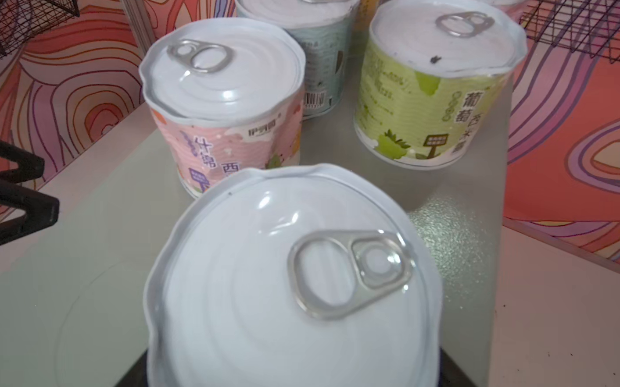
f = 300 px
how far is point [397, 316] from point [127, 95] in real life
863 mm
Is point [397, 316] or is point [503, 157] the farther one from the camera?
Point [503, 157]
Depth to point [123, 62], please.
674 mm
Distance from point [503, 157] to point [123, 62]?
808 mm
